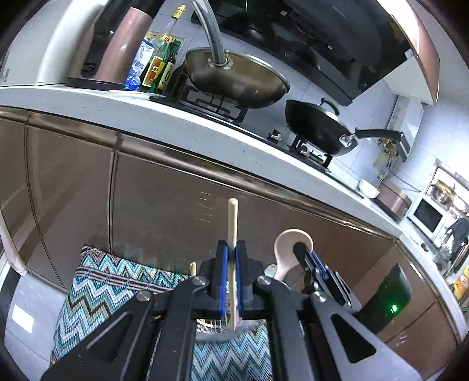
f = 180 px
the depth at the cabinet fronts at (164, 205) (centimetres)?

Approx. 30.3 centimetres

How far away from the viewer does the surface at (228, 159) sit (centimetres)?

Approx. 27.0 centimetres

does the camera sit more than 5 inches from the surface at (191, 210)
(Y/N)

Y

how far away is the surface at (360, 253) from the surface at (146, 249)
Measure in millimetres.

Approx. 743 millimetres

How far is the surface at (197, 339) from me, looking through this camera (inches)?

Approx. 10.1 inches

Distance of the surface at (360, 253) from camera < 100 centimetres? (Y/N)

Y

